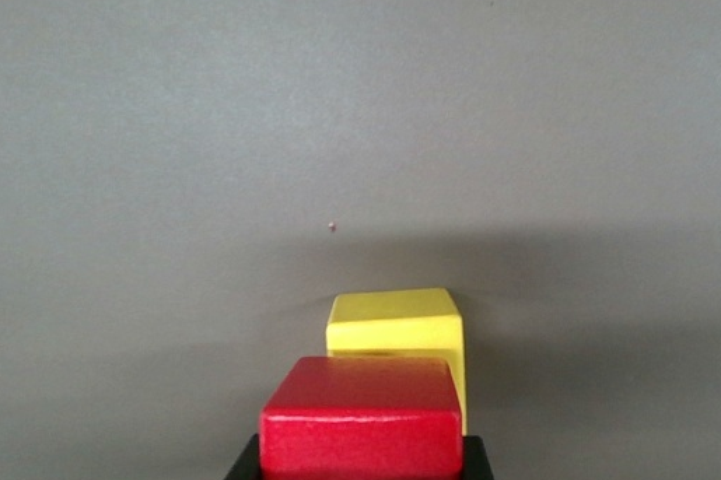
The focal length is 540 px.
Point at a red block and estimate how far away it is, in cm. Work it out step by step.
Position in the image: (361, 435)
Edge pixels: (262, 473), (459, 473)
Apparent size = 459 - 262 = 197 px
Physical size: about 5.0 cm
Distance = focal length * physical size / apparent size = 540 * 5.0 / 197 = 13.7 cm
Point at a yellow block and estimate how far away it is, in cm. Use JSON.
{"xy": [389, 322], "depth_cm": 19.4}
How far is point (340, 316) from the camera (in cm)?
20.2
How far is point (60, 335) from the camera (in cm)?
23.9
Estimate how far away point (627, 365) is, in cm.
25.1
